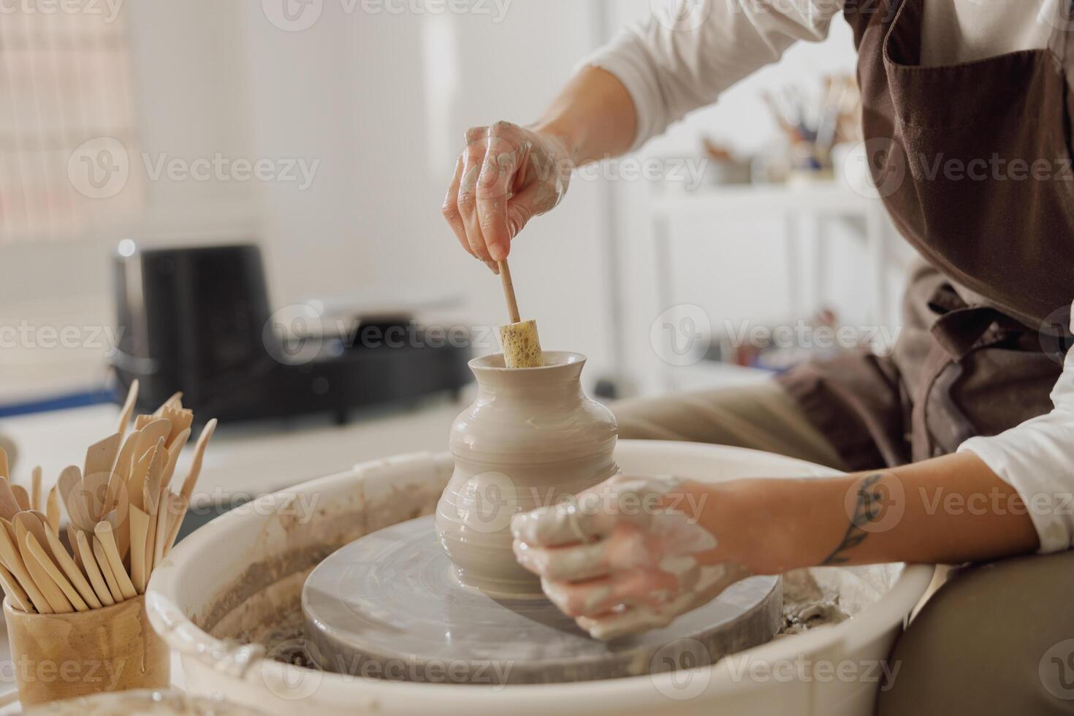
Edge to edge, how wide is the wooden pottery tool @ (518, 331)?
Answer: around 0.024 m
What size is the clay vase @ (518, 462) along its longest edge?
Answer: around 0.157 m
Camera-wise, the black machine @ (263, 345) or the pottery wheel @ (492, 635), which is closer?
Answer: the pottery wheel
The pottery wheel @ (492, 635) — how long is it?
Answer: around 0.278 m
